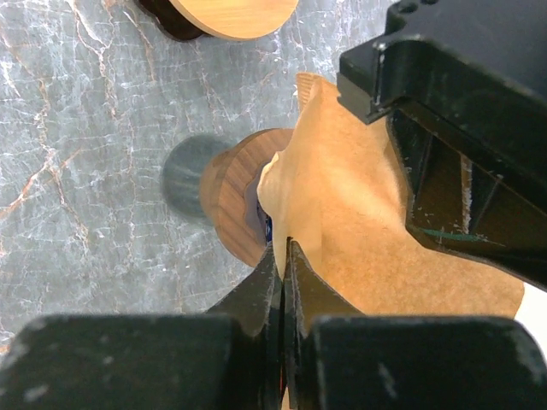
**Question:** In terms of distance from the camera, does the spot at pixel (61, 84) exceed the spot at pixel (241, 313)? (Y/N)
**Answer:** Y

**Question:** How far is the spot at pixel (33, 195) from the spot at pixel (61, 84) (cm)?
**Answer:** Around 9.0 centimeters, point to point.

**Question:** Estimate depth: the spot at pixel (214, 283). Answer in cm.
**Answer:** I'd estimate 39.9 centimeters.

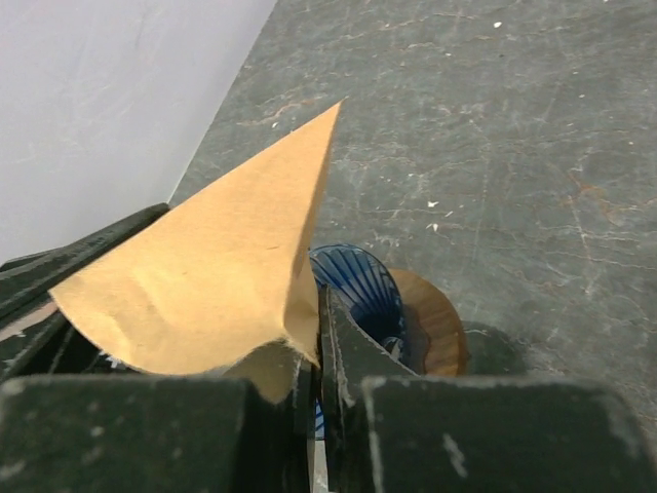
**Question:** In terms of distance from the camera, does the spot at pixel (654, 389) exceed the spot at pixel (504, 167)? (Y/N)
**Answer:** N

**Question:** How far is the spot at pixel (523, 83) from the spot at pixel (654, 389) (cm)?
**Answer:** Around 27.9 centimeters, point to point.

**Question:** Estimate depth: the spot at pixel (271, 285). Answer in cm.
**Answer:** I'd estimate 10.9 centimeters.

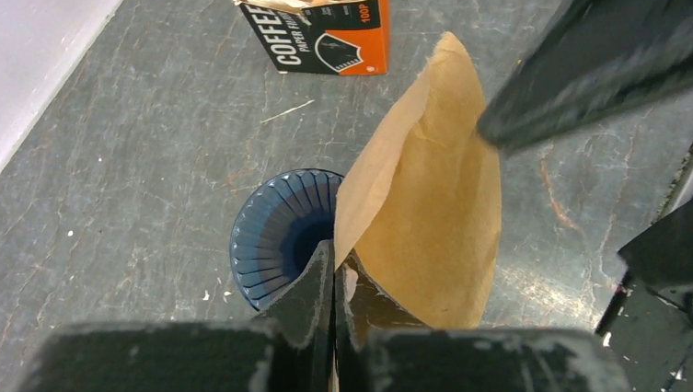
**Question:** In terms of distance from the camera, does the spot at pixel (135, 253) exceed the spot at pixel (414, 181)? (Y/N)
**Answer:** Y

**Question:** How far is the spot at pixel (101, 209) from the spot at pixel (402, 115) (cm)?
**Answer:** Around 47.9 centimeters, point to point.

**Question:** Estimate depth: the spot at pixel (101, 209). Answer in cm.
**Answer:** I'd estimate 48.4 centimeters.

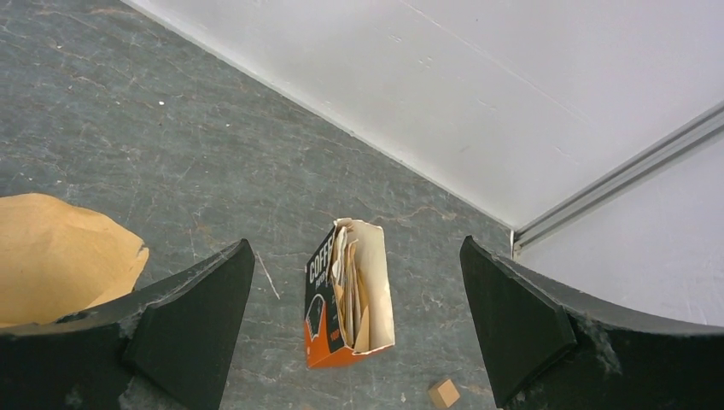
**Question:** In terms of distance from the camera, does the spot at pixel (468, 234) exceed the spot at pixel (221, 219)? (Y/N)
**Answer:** Y

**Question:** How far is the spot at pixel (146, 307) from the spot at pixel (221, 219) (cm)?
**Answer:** Around 43.2 centimeters, point to point.

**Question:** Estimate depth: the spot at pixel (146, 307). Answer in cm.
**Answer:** I'd estimate 8.0 centimeters.

